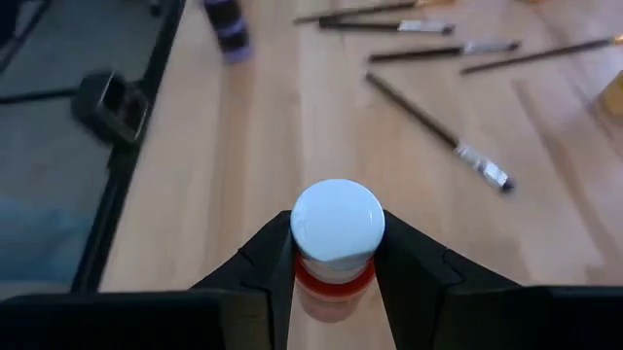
> how wide is the white cap, more than 10 mm? Return a boolean.
True
> Where along the depth axis is the white cap, counting from the camera? A rough figure will do. Tell me briefly.
Estimated at 90 mm.
